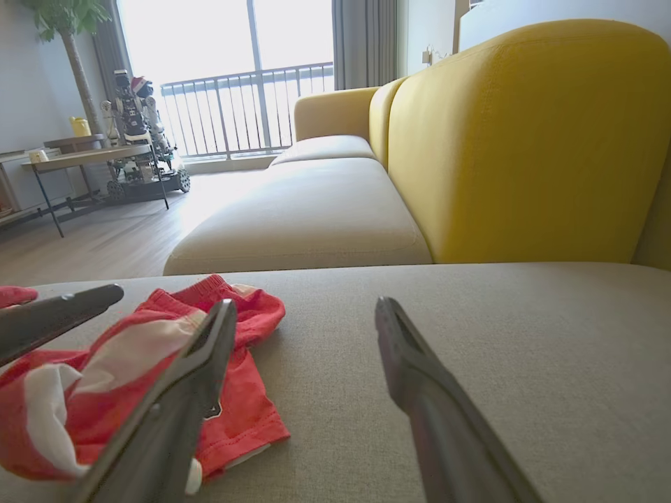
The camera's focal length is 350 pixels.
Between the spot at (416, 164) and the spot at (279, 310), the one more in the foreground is the spot at (279, 310).
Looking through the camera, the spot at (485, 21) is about 138.4 cm away.
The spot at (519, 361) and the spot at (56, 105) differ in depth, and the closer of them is the spot at (519, 361).
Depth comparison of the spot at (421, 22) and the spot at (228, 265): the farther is the spot at (421, 22).
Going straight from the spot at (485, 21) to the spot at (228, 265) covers 136.1 cm.
